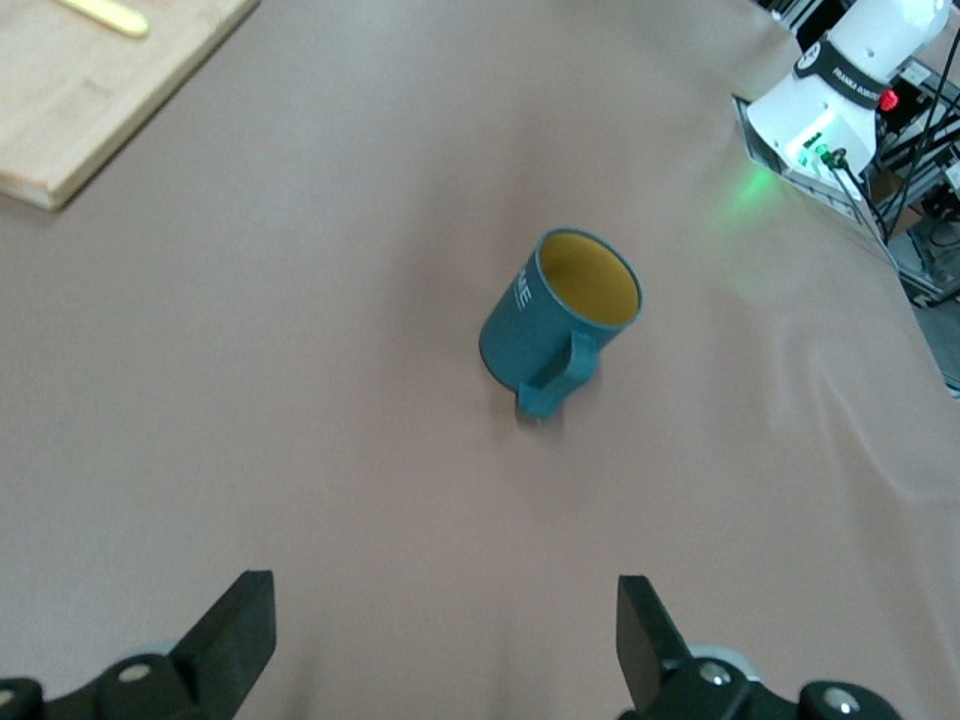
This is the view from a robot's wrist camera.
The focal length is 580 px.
gap fingertips the cup:
22.5 cm
TCP line-up move for the cutting board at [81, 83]:
25.8 cm left, then 23.0 cm up
the cutting board distance to camera:
38.3 cm
